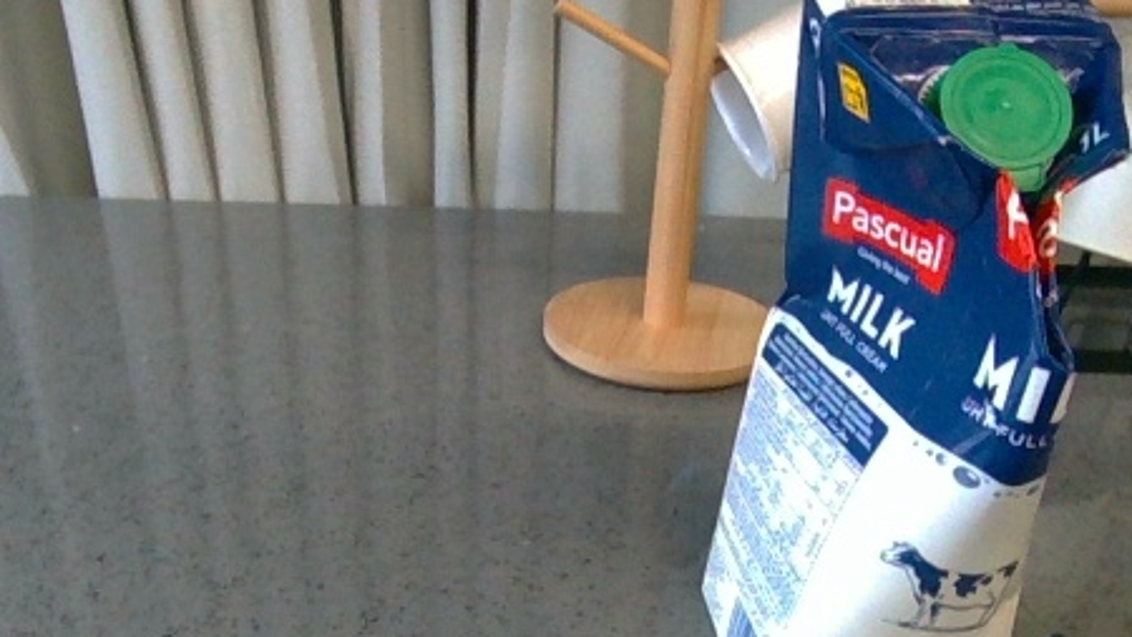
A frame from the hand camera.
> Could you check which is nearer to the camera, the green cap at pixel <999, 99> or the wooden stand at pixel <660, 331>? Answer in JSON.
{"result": "green cap"}
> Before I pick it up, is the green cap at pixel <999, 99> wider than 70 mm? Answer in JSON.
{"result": false}
